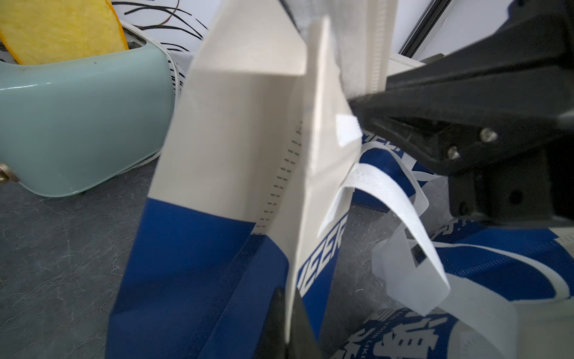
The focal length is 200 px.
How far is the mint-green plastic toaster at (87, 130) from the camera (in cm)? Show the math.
Real span ≈ 15.5 cm
Edge pixels: (74, 60), (98, 183)
Span in the image = √((98 − 74)² + (183 − 60)²) = 125 px
Depth = focal length × real span / span in the image = 200 × 15.5 / 125 = 24.8 cm
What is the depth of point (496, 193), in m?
0.107
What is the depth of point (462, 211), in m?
0.116
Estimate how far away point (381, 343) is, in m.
0.188
